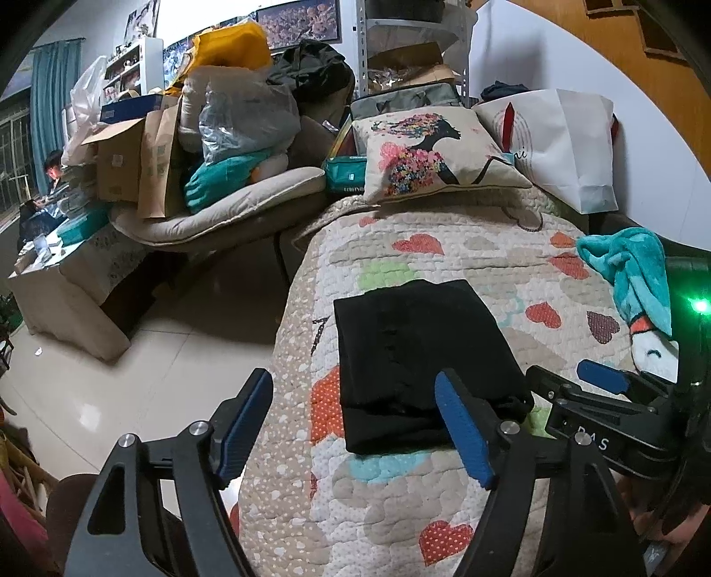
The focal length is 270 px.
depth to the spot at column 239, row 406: 8.6 centimetres.
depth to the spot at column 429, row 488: 18.8 centimetres.
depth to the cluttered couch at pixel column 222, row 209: 56.3 centimetres.
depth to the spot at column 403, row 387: 22.7 centimetres.
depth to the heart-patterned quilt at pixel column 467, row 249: 48.3 centimetres.
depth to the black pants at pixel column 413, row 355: 24.8 centimetres.
